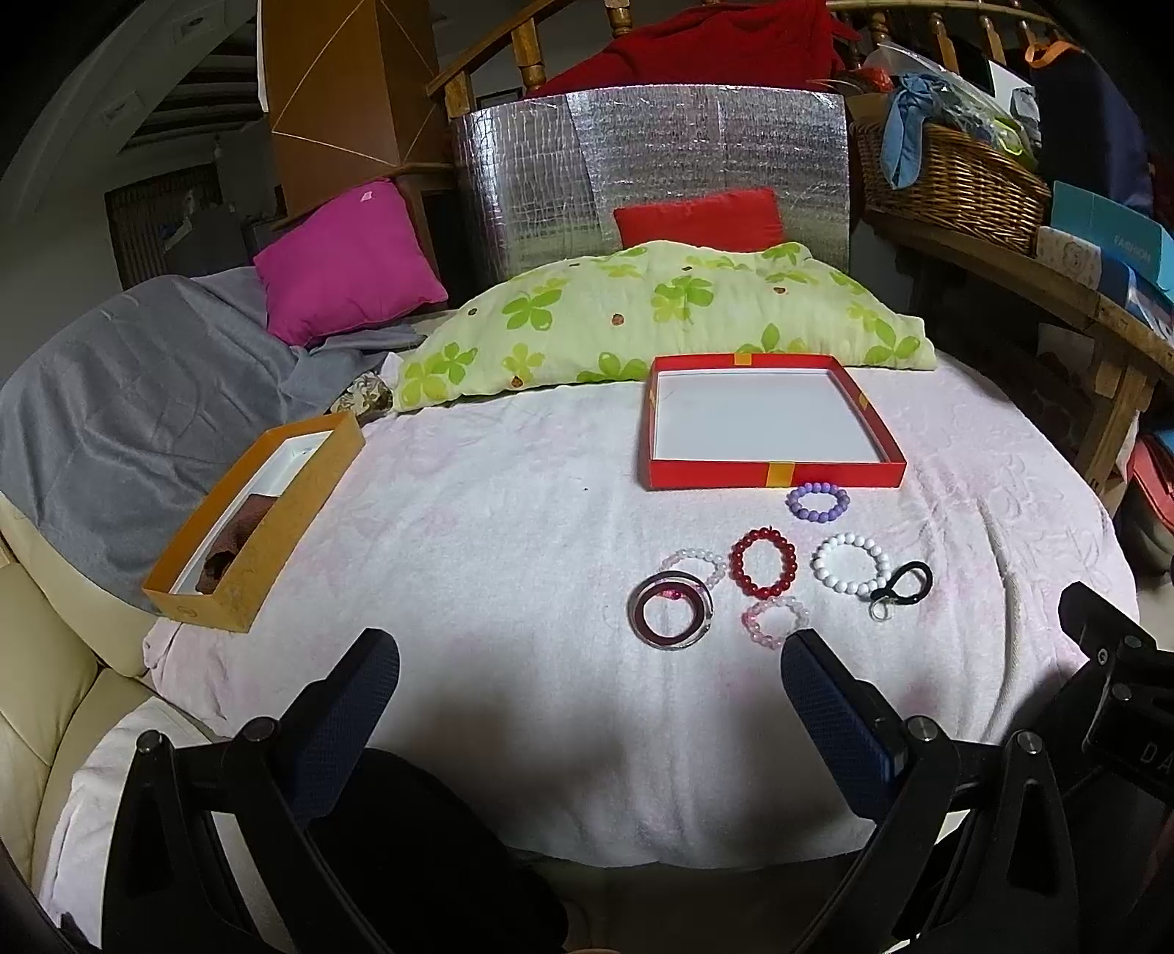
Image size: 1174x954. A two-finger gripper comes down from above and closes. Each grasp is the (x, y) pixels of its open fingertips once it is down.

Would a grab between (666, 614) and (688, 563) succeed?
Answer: Yes

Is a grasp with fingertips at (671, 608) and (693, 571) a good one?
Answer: Yes

